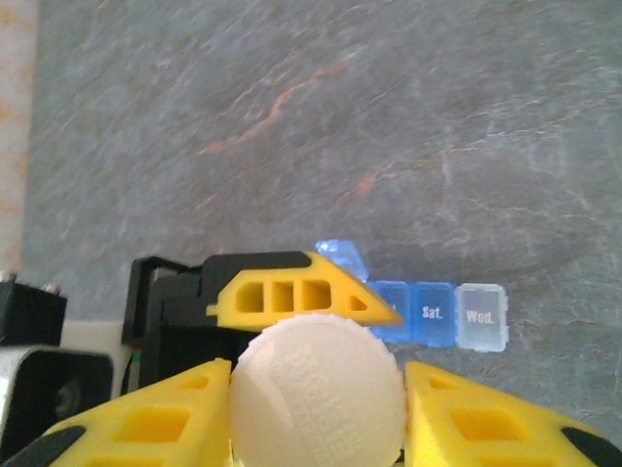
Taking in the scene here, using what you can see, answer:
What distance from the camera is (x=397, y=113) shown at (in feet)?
0.962

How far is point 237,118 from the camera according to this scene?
14.82 inches

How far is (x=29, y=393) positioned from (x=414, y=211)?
0.244 m

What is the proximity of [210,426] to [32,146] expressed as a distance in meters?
0.667

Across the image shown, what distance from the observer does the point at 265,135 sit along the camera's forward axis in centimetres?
35.8

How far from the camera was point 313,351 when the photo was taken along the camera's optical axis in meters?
0.087

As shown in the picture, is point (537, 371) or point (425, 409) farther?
point (537, 371)

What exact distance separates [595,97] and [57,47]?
2.085 feet

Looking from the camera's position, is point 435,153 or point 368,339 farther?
point 435,153

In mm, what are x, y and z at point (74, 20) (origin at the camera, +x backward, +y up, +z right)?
(-535, 283, -315)

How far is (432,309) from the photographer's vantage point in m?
0.253

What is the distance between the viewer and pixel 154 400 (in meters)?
0.073

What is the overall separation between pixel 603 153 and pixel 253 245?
26.6 centimetres

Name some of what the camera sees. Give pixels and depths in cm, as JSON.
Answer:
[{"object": "table", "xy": [296, 114], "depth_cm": 34.1}, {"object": "blue pill organizer", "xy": [431, 313], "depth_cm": 25.3}]

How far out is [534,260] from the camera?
0.797 ft

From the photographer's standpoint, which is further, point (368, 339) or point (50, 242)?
point (50, 242)

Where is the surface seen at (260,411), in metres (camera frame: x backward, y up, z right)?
(-0.084, -0.038, -0.011)

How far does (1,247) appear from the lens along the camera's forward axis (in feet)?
2.022
